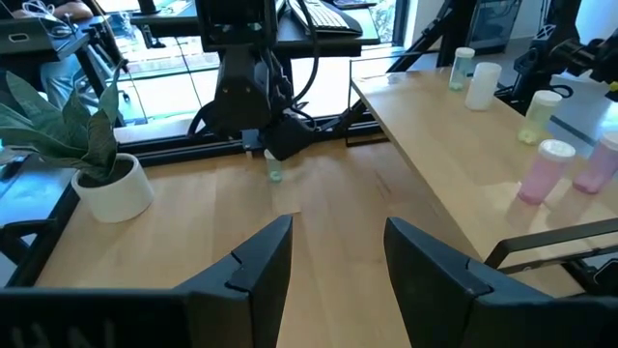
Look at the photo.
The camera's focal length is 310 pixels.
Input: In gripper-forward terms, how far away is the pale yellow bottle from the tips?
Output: 263 mm
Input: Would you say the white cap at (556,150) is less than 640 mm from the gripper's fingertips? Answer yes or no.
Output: yes
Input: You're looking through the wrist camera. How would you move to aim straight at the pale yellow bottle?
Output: right by 254 mm; up by 18 mm
